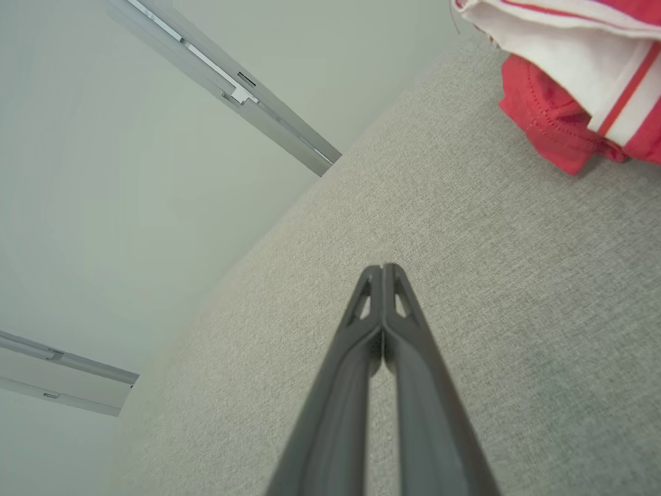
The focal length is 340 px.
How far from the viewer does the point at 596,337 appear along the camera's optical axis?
11.9 cm

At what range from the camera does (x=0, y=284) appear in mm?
821

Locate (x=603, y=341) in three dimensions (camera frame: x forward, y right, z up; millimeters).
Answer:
(117, 104, -36)

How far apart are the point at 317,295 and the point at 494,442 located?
16.9 cm

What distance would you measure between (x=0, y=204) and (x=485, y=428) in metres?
0.914

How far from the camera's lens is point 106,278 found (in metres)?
0.849

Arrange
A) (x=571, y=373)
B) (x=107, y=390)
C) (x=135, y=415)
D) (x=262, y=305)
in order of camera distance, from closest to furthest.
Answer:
(x=571, y=373), (x=262, y=305), (x=135, y=415), (x=107, y=390)

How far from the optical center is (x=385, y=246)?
0.791ft

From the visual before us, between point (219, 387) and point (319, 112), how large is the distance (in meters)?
0.527

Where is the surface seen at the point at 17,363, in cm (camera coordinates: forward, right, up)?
(96.3, -83.6, -30.9)

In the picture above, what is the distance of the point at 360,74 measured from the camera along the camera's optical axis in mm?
622

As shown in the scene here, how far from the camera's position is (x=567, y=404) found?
0.118 metres

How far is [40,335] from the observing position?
3.101 ft

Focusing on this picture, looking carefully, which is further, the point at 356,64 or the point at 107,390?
the point at 107,390

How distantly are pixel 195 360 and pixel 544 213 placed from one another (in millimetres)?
410

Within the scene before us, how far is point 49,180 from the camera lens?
0.682 m

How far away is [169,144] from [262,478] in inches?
24.25

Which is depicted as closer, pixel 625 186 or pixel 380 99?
pixel 625 186

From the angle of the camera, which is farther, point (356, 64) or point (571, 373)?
point (356, 64)

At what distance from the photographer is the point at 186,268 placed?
0.857 m

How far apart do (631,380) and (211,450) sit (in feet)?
0.998

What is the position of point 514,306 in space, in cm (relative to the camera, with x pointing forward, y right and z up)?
(14.9, 8.6, -2.7)

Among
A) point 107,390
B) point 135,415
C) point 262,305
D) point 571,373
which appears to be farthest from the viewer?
point 107,390
